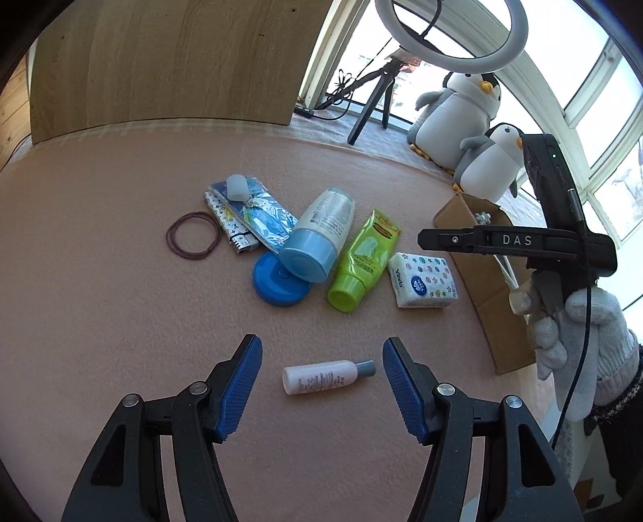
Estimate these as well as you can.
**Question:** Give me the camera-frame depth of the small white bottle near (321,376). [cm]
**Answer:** 16.4 cm

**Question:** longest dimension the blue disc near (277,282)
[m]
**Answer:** 0.047 m

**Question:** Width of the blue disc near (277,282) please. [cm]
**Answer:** 3.1 cm

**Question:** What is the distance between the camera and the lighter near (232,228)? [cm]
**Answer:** 21.1 cm

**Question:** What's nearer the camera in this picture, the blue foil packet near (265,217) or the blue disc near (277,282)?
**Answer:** The blue disc

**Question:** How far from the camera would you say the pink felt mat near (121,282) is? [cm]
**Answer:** 15.7 cm

